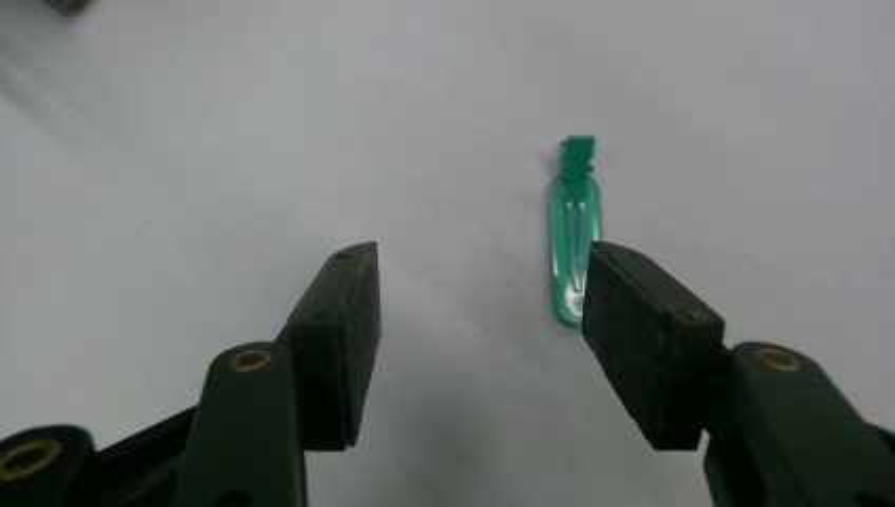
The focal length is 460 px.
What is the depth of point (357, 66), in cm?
14.8
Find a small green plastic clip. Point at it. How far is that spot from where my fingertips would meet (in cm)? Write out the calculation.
Where the fingertips would meet: at (483, 279), depth ≈ 11.2 cm
Small green plastic clip: at (575, 239), depth ≈ 13.3 cm
Forward = object depth - fingertip depth = 13.3 - 11.2 = 2.1 cm
Right of the fingertips ≈ 2.8 cm
Down from the fingertips ≈ -1.0 cm
Total distance = √(forward² + right² + down²) = √(2.1² + 2.8² + (-1.0)²) = 3.6 cm
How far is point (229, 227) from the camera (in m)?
0.14
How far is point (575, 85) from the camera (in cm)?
14.4
